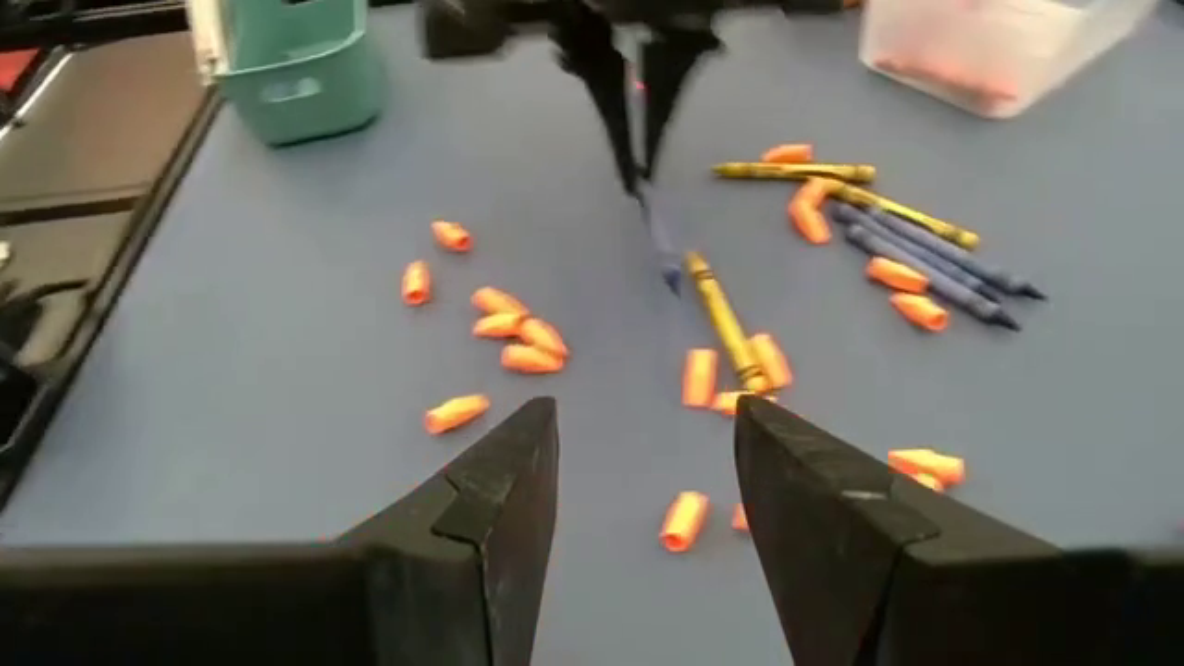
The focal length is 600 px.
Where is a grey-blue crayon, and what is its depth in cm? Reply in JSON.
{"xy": [864, 239], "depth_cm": 31.1}
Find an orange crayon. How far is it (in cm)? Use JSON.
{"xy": [467, 407], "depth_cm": 26.6}
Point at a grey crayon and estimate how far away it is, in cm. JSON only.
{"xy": [996, 276], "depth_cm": 28.9}
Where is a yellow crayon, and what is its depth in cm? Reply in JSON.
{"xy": [722, 315], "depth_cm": 28.5}
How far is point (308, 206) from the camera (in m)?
0.375
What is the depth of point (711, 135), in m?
0.384
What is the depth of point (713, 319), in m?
0.287
